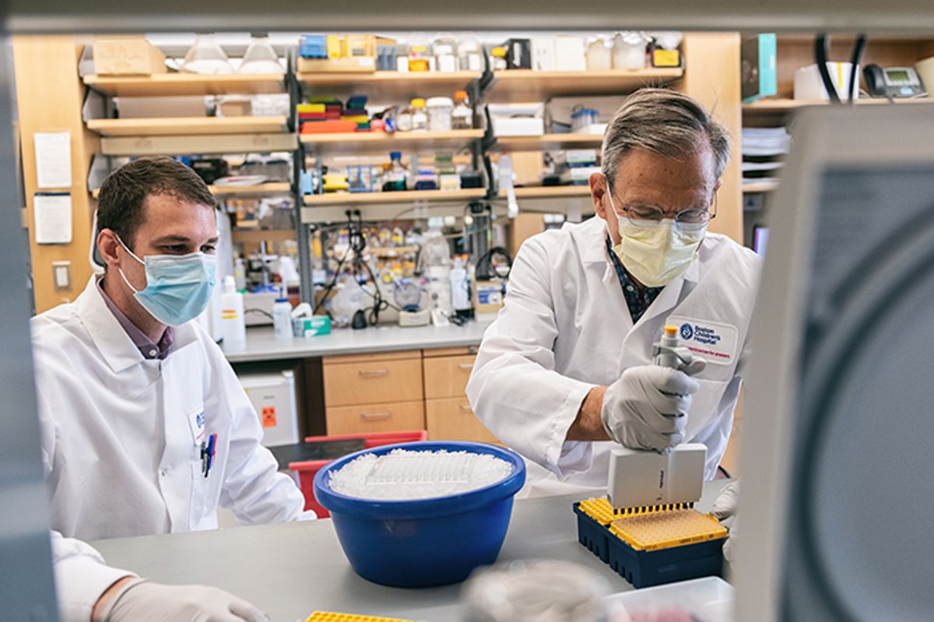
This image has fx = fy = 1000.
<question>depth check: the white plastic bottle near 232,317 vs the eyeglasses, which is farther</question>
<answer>the white plastic bottle</answer>
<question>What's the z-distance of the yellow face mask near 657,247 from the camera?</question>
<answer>1.49 metres</answer>
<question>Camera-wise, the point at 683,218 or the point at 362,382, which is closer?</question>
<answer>the point at 683,218</answer>
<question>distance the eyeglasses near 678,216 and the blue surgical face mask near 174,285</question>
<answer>0.78 metres</answer>
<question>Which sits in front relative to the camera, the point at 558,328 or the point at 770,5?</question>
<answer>the point at 770,5</answer>
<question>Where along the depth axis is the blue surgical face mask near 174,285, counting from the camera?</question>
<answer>1.58 metres</answer>
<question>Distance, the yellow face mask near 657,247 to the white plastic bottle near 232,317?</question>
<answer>1.63 metres</answer>
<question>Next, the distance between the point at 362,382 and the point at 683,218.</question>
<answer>1.44 metres</answer>
